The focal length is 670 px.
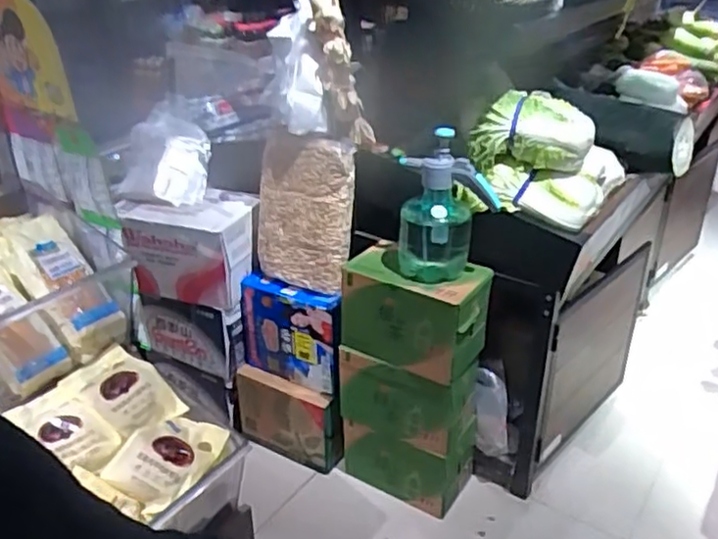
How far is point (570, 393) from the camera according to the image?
6.069 feet

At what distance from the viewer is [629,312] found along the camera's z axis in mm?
1935

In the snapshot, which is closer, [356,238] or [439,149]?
[439,149]

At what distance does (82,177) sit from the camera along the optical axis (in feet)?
3.439

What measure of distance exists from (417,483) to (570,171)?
884mm

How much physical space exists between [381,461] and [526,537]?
1.348 ft

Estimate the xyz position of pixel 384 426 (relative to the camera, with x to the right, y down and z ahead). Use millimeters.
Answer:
(66, 408, 1731)

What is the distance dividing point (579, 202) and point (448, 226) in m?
0.289

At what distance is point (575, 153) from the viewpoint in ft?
4.659

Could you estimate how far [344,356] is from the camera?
1724 millimetres

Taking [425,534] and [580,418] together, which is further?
[580,418]

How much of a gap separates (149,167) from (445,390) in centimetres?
107.6

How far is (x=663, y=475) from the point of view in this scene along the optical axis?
71.22 inches

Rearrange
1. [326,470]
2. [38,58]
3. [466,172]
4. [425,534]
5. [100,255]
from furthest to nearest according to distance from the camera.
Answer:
[326,470], [425,534], [466,172], [100,255], [38,58]

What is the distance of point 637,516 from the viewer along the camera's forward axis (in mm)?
1720

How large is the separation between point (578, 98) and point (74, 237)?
1.470 m

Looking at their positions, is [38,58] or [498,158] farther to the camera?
[498,158]

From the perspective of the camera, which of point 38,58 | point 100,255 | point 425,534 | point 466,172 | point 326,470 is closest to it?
point 38,58

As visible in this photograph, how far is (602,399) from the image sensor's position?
1981mm

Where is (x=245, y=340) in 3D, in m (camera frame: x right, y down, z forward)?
(-0.325, 0.203, 1.910)

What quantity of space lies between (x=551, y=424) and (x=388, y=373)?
506 millimetres

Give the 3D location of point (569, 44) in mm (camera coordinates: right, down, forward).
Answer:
(818, -873, 2585)

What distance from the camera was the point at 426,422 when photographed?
1644 mm
